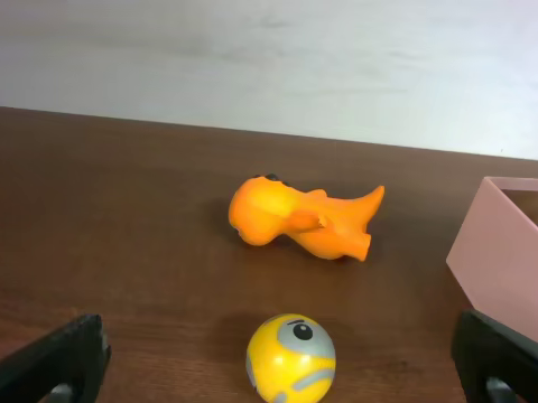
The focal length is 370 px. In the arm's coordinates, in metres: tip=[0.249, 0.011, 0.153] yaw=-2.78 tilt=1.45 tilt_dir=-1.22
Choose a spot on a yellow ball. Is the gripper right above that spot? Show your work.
Yellow ball: pixel (290, 348)
Going straight down, the gripper lands: below the image
Offset right in the image ≈ 0.016 m
Offset up in the image ≈ 0.070 m
Image right, in the arm's axes = (cos(yaw), sin(yaw)) = (cos(-2.78), sin(-2.78)) = (-0.935, -0.354)
Image up, in the arm's axes = (-sin(yaw), cos(yaw)) = (0.354, -0.935)
Move = offset right * image right + offset up * image up = 0.016 * (-0.935, -0.354) + 0.070 * (0.354, -0.935) = (0.010, -0.071) m
New position = tip + move = (0.249, 0.011) + (0.010, -0.071) = (0.259, -0.060) m
Length of the move = sqrt(0.010^2 + (-0.071)^2) = 0.072 m
Lined up (within 0.02 m)? 0.072 >= 0.02, so no
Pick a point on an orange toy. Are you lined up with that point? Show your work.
Orange toy: pixel (323, 222)
Going straight down, the gripper lands: below the image
Offset right in the image ≈ 0.046 m
Offset up in the image ≈ 0.201 m
Image right, in the arm's axes = (cos(yaw), sin(yaw)) = (cos(-2.78), sin(-2.78)) = (-0.935, -0.354)
Image up, in the arm's axes = (-sin(yaw), cos(yaw)) = (0.354, -0.935)
Move = offset right * image right + offset up * image up = 0.046 * (-0.935, -0.354) + 0.201 * (0.354, -0.935) = (0.028, -0.204) m
New position = tip + move = (0.249, 0.011) + (0.028, -0.204) = (0.277, -0.193) m
Length of the move = sqrt(0.028^2 + (-0.204)^2) = 0.206 m
Lined up (within 0.02 m)? 0.206 >= 0.02, so no
